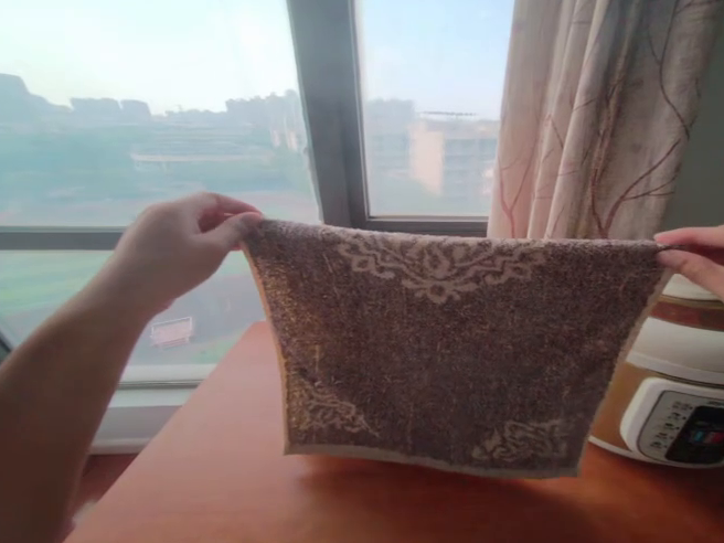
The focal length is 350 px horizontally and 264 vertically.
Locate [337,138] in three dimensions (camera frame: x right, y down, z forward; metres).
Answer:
(-0.041, -0.321, 0.645)

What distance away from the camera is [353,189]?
28.01 inches

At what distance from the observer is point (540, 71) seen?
494 mm

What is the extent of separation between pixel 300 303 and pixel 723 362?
0.365 metres

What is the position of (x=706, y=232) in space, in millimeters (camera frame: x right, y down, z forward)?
(208, -30, 173)

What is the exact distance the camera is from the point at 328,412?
0.402 meters

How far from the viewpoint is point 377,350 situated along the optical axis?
1.122 feet

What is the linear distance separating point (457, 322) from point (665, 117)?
50.5 cm

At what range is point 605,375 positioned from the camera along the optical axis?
25.4cm

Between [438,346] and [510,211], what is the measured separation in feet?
1.517

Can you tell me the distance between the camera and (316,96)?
23.76 inches

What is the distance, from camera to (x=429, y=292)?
0.920 ft

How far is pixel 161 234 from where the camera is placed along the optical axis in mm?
241

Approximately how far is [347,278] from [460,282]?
3.69 inches

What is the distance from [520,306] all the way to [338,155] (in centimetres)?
54.2

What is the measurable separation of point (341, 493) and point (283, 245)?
1.164 ft

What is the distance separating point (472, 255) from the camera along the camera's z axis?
0.246 metres

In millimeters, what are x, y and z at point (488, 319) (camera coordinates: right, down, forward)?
(104, 53, 277)
